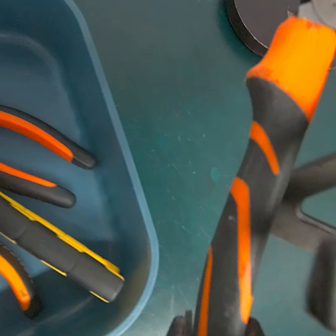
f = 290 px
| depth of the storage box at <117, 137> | 214 millimetres |
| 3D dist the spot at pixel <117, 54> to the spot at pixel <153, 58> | 37 millimetres |
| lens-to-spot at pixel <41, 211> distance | 244 millimetres |
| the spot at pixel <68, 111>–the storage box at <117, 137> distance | 77 millimetres |
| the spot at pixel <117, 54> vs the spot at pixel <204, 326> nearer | the spot at pixel <204, 326> |
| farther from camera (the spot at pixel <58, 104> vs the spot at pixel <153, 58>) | the spot at pixel <153, 58> |
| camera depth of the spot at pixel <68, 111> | 268 millimetres |
